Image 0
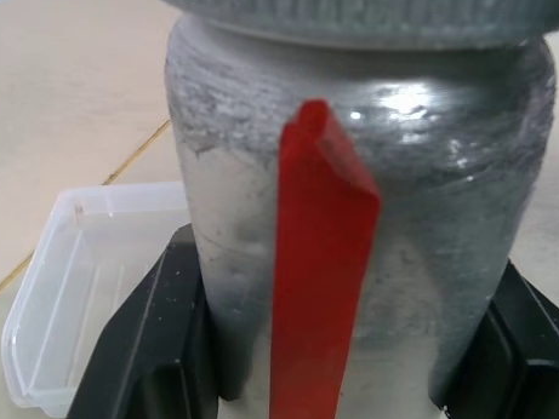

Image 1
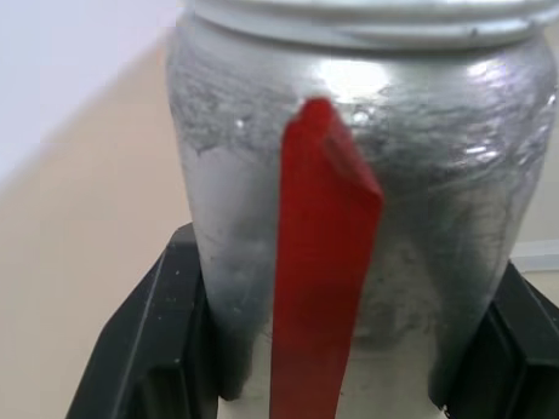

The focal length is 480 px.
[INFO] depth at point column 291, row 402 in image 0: 0.067 metres.
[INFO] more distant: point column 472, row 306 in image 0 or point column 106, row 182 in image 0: Point column 106, row 182 in image 0.
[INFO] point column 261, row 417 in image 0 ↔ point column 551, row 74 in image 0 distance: 0.062 metres.
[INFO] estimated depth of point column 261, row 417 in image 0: 0.072 metres.
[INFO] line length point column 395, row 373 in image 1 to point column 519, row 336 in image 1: 0.017 metres.
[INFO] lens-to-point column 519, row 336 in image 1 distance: 0.063 metres.
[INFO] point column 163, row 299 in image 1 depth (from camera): 0.067 metres.
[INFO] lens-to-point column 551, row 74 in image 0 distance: 0.059 metres.
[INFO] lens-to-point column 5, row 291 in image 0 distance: 0.248 metres.
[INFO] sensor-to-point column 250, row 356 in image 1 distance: 0.067 metres.
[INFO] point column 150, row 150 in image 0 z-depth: 0.358 metres.
